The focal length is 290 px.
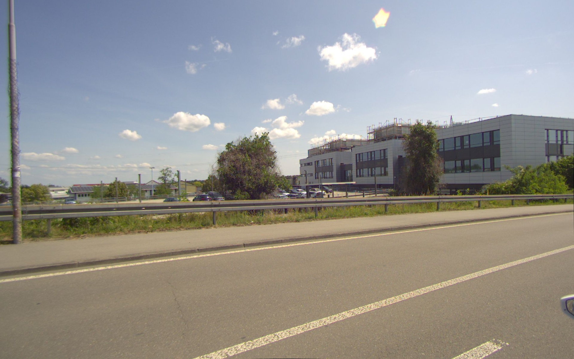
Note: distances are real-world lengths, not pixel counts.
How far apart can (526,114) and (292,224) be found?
5705cm

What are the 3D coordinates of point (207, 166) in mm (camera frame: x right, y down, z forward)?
(-3738, -691, 13556)

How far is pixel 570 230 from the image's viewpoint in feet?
29.8

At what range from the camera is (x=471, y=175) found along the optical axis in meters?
53.1

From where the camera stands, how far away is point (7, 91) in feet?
20.3

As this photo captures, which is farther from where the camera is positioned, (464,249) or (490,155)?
(490,155)

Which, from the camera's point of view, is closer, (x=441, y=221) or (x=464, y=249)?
(x=464, y=249)

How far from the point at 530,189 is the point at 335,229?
69.3 feet

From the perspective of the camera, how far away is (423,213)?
1258cm

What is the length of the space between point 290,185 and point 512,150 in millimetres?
50168

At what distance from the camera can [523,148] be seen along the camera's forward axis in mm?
48222

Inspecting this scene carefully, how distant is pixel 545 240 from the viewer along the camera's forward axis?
755cm

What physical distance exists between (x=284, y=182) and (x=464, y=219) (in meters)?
7.28

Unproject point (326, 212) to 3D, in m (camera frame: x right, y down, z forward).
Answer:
(1.52, 1.18, 11.90)

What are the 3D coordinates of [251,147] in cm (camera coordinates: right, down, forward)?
(-172, -152, 1357)

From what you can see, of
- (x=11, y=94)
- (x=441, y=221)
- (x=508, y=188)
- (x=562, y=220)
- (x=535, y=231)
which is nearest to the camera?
(x=11, y=94)

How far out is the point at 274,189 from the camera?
1537 cm

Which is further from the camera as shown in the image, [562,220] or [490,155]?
[490,155]

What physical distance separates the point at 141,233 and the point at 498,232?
9.92 m

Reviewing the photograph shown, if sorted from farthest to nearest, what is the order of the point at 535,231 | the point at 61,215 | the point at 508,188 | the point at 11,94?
the point at 508,188 > the point at 535,231 > the point at 61,215 > the point at 11,94

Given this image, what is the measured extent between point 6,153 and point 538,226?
15.1 metres

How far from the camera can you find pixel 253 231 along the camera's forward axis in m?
7.84

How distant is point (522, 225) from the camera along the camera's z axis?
10.0 m
